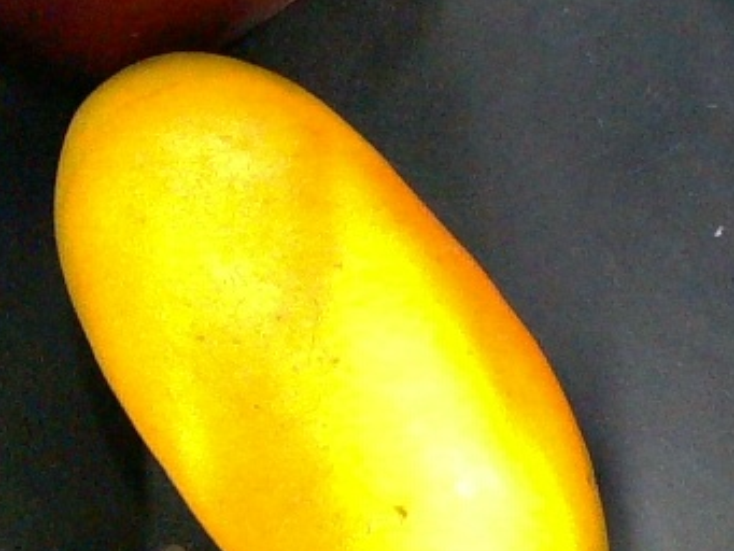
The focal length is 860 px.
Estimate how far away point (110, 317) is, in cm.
12.3
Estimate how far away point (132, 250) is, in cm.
12.0
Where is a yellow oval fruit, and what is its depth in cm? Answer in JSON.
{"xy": [330, 379], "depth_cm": 11.5}
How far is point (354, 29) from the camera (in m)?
0.177
